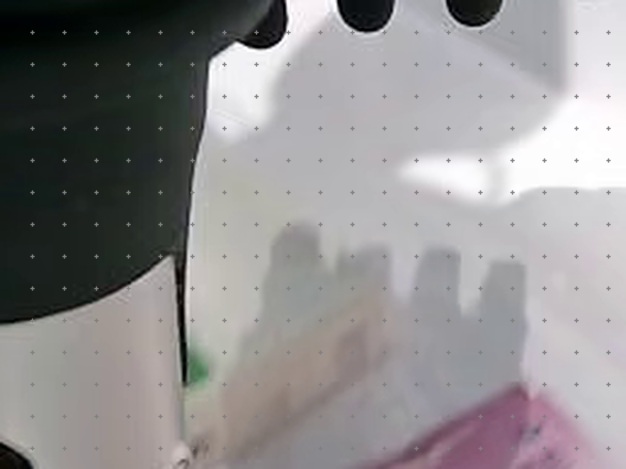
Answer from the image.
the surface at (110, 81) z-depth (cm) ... 5.6
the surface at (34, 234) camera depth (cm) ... 6.4
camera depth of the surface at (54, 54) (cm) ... 5.4
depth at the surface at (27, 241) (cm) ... 6.4
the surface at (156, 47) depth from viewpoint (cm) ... 5.7
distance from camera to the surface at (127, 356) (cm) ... 7.6
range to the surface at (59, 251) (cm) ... 6.6
